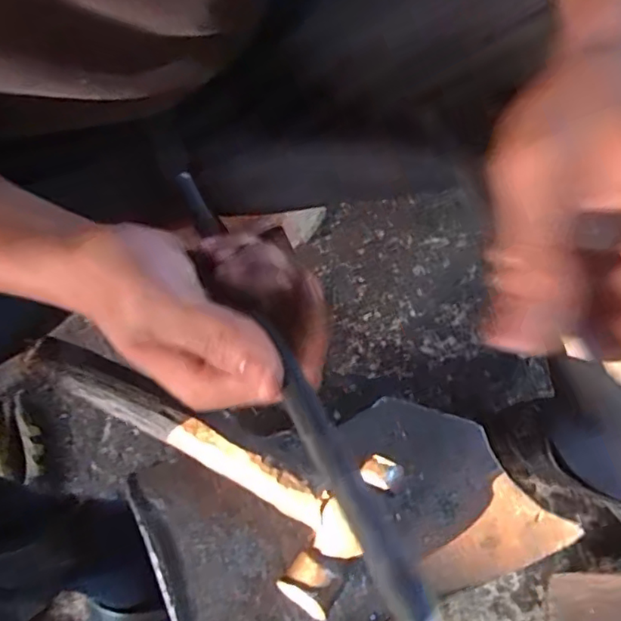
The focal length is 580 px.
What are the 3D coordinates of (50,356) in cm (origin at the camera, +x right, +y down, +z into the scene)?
(-18.3, 3.5, 42.7)

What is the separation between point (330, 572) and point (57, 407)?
0.441m

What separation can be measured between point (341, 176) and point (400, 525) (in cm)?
26.2

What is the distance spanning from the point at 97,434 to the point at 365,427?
37.8cm

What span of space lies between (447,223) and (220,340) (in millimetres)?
574

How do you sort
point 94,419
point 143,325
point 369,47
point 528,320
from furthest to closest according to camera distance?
point 94,419, point 369,47, point 143,325, point 528,320

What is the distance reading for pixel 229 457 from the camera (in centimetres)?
40.6

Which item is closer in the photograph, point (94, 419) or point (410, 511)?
point (410, 511)

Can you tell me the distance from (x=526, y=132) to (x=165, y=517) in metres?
0.356

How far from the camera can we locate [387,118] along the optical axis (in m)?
0.403

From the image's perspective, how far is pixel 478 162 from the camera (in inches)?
14.91

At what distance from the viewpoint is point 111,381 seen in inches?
16.58

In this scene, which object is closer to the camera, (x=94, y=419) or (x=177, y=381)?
(x=177, y=381)

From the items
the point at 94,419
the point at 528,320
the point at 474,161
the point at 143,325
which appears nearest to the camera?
the point at 528,320

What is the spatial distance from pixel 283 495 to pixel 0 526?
0.780 feet

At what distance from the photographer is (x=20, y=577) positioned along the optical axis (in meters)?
0.450

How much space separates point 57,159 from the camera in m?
0.418

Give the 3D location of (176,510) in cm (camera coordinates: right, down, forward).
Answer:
(-9.8, 14.9, 42.5)

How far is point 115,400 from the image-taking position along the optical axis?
416mm

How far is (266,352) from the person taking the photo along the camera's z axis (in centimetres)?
21.1

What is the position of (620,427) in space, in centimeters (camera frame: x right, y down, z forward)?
(33.7, 12.8, 59.2)

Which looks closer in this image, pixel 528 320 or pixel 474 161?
pixel 528 320

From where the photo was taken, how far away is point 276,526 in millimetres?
420
